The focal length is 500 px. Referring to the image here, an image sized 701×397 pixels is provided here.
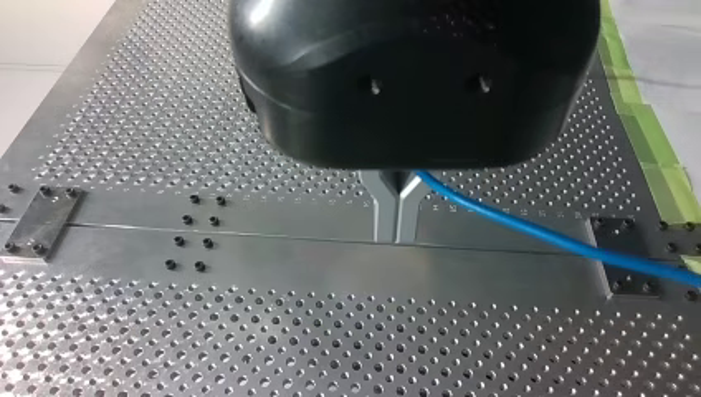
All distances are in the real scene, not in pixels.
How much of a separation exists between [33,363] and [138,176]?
0.770 feet

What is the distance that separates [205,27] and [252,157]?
31.9 centimetres

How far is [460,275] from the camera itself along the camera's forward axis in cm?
51.7

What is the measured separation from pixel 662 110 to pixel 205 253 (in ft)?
2.071

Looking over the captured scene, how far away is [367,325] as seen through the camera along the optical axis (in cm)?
48.0

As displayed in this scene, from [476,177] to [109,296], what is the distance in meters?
0.422

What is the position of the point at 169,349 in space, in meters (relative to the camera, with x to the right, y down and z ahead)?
(-0.171, 0.124, 0.462)

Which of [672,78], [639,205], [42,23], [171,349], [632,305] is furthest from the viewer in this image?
[42,23]

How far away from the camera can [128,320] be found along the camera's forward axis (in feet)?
1.575

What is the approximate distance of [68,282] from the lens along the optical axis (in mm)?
506

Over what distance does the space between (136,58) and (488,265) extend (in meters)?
0.595

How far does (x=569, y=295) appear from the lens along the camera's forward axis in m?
0.505

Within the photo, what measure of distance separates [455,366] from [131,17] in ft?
2.460

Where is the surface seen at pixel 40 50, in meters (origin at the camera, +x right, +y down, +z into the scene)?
(-1.119, -0.580, 1.782)

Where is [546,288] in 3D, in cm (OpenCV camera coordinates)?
(19.2, 7.5, 50.9)

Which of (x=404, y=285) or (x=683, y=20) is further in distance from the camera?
(x=683, y=20)

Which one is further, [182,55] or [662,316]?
[182,55]

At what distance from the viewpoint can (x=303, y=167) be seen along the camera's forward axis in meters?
0.614

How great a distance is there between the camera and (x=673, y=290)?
1.666 feet

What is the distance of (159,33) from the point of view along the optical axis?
0.799 m

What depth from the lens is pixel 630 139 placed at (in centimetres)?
65.3

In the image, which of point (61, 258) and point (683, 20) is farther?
point (683, 20)

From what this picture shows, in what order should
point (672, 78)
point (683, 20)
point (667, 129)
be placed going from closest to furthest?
point (667, 129) < point (672, 78) < point (683, 20)
